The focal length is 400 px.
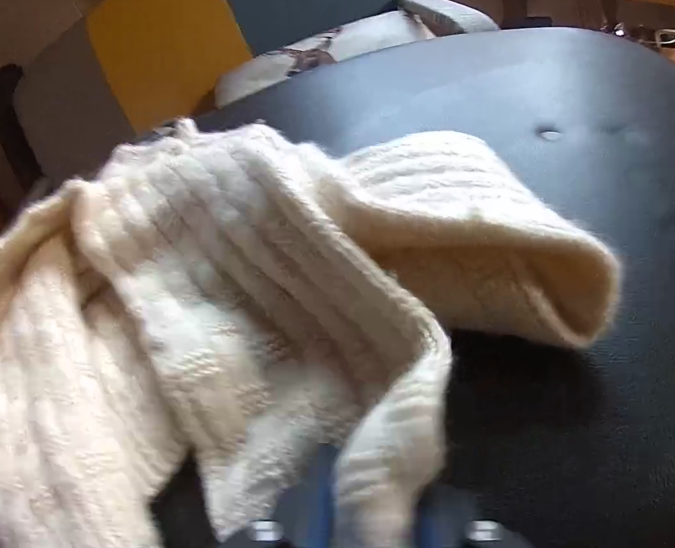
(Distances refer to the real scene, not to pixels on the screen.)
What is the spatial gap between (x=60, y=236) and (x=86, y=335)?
0.280 feet

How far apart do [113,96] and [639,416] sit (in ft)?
3.971

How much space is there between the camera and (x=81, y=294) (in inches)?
8.49

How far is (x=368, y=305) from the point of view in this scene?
0.130 meters

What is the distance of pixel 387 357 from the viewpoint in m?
0.127

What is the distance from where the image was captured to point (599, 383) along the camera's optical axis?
0.121 m

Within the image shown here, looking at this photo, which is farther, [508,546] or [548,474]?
[548,474]

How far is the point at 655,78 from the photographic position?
0.869 feet

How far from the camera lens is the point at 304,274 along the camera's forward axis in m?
0.149

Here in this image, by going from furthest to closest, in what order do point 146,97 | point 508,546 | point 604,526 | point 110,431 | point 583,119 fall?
point 146,97
point 583,119
point 110,431
point 604,526
point 508,546

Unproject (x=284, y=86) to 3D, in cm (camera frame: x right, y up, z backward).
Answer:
(-6.9, 23.7, -45.8)

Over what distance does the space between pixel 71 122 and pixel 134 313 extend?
1.121 meters

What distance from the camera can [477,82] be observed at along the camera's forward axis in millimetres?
313

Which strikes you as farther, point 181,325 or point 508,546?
point 181,325

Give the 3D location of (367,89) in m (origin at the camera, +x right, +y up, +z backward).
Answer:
(0.025, 0.183, -0.362)

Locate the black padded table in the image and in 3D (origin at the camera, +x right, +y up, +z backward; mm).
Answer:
[670,286], at (149, 3, -134)

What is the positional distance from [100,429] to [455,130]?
0.918ft

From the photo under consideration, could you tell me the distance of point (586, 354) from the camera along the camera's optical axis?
5.12 inches

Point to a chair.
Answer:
(224,8)
